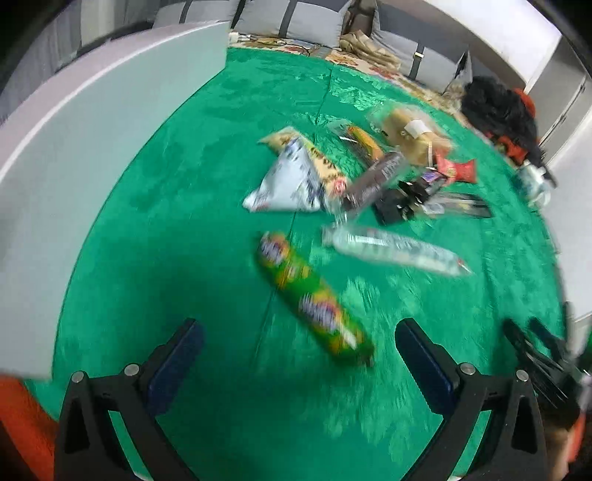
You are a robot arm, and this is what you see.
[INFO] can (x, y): no can in this image
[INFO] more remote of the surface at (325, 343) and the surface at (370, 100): the surface at (370, 100)
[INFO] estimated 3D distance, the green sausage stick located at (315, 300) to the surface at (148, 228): 13cm
